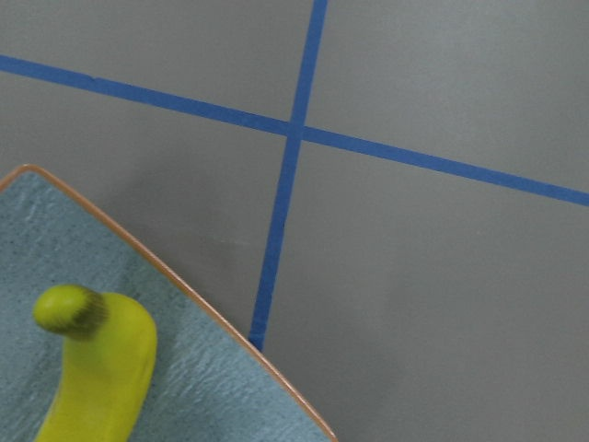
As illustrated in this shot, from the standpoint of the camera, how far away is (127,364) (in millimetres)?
183

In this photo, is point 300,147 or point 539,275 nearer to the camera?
point 300,147

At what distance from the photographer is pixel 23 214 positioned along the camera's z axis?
20.1 cm

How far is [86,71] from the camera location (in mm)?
273

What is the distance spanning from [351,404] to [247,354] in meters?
0.10

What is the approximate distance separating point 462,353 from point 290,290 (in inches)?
5.08

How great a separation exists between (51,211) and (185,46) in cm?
14.6

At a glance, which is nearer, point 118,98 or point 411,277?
point 118,98

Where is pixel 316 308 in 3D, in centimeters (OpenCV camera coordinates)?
(1.4, 5.6, 28.2)

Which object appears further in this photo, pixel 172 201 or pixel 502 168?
pixel 502 168

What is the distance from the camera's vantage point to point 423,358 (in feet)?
0.96

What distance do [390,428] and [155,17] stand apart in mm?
314

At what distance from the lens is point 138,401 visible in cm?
20.0

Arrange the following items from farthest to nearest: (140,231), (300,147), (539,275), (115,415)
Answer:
1. (539,275)
2. (300,147)
3. (140,231)
4. (115,415)

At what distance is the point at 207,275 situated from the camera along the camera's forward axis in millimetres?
272

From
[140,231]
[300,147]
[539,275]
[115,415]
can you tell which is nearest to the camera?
[115,415]

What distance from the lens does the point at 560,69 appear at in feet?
1.10

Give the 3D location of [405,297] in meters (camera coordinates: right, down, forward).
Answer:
(0.076, 0.052, 0.294)

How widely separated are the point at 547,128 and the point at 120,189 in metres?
0.31

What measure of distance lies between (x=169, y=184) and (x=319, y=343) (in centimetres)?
14.2

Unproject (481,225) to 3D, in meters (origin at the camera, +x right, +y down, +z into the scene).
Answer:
(0.135, 0.002, 0.309)

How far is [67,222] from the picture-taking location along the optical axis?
204mm

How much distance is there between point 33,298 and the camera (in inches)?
8.38
